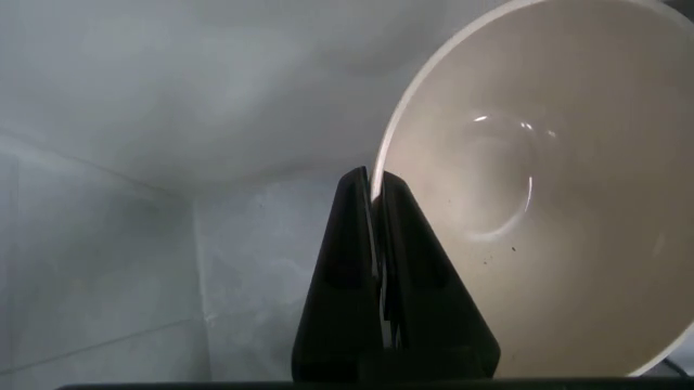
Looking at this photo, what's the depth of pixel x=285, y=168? Around 22.4 inches.
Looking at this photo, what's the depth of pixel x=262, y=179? Around 23.6 inches.
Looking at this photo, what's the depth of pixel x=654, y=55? Around 5.1 inches.
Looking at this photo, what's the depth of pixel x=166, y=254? Around 23.1 inches.
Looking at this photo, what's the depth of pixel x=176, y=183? Around 21.2 inches.
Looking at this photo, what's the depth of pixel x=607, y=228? Around 6.5 inches.
